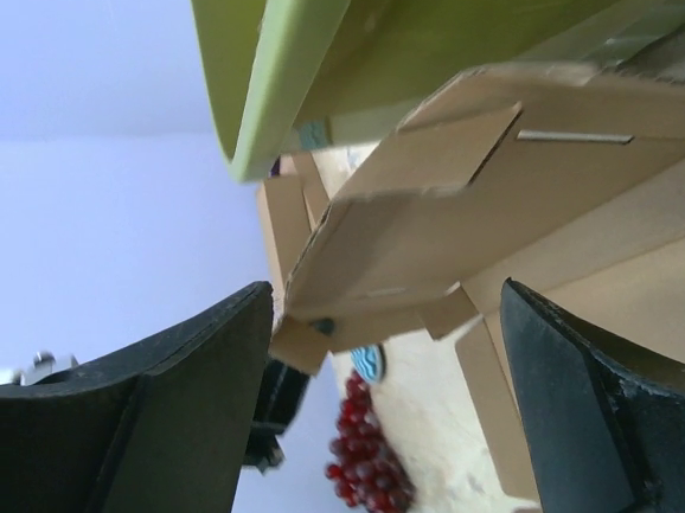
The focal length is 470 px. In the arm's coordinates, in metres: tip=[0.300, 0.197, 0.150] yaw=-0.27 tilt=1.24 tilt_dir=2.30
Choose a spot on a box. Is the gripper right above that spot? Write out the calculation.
Box: pixel (575, 180)
Where the gripper would land: (676, 238)
Gap right in the image: about -0.014 m
Gap up in the image: about 0.026 m
Image right, in the arm's axes = (cos(yaw), sin(yaw)) = (cos(-0.27), sin(-0.27)) = (0.964, -0.267)
Image up, in the arm's axes = (-sin(yaw), cos(yaw)) = (0.267, 0.964)
Move = gap right * image right + gap up * image up = -0.014 * (0.964, -0.267) + 0.026 * (0.267, 0.964) = (-0.007, 0.029) m
Goal = tip + move = (0.300, 0.197) + (-0.007, 0.029) = (0.293, 0.226) m
Distance to move = sqrt((-0.007)^2 + 0.029^2) = 0.030 m
Lined up (within 0.02 m)? 0.030 >= 0.02, so no
